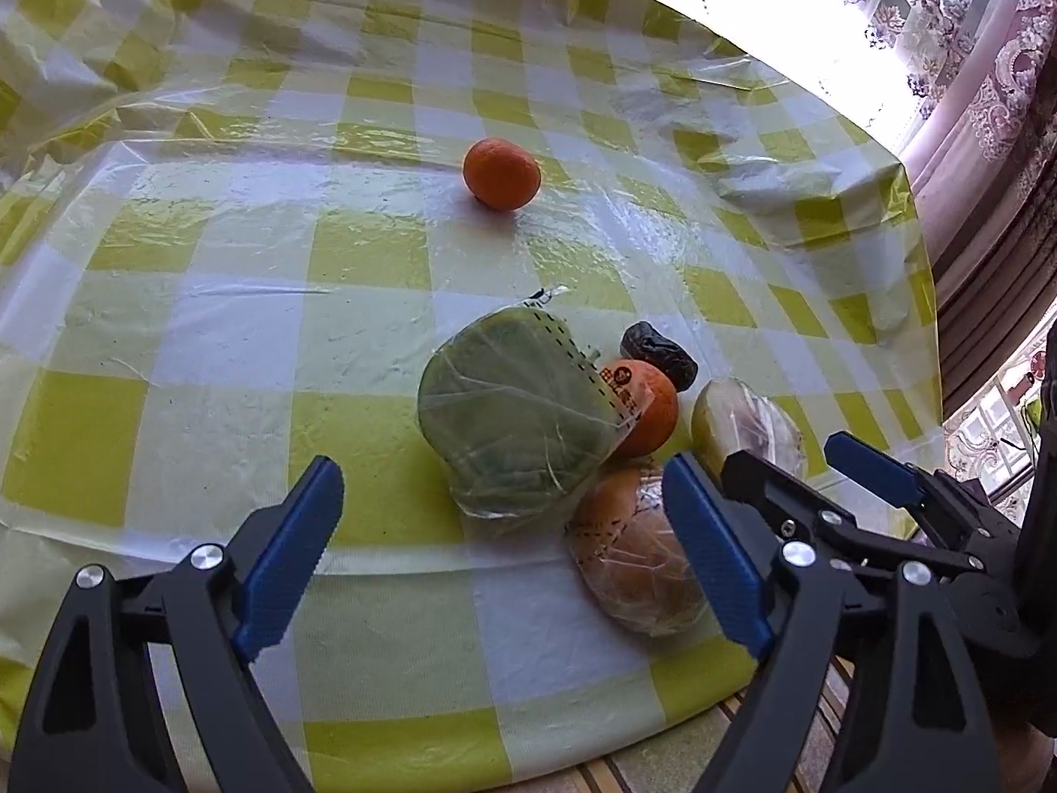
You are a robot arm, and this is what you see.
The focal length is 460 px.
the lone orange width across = 1.8 inches
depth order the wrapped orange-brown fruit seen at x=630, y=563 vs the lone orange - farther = The lone orange
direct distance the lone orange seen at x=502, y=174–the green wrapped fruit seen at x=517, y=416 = 6.2 inches
